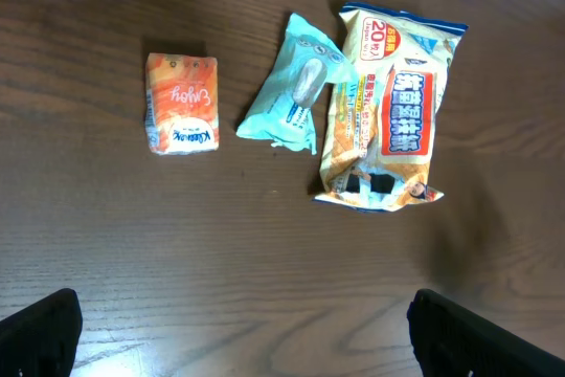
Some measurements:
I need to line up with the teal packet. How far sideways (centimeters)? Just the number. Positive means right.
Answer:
+6.1
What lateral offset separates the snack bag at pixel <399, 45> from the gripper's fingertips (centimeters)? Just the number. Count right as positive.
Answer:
+14.4
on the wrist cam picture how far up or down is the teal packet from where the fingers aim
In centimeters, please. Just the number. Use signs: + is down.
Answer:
-4.0
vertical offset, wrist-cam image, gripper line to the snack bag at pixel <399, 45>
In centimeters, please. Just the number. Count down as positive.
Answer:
-5.4
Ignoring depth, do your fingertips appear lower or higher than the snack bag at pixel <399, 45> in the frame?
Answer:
lower
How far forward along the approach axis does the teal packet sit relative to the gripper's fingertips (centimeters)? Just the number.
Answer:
23.9
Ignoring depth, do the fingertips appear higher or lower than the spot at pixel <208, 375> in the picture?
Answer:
higher
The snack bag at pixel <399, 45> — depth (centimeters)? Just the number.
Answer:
30.9
